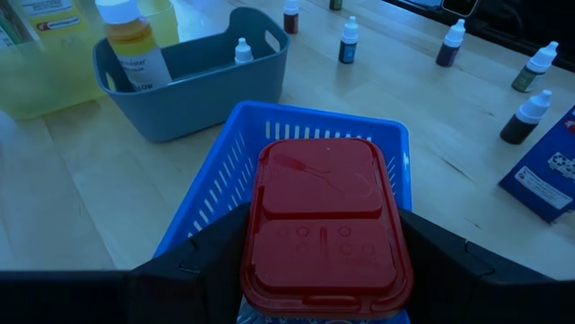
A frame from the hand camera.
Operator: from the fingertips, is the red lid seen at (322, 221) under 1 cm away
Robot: no
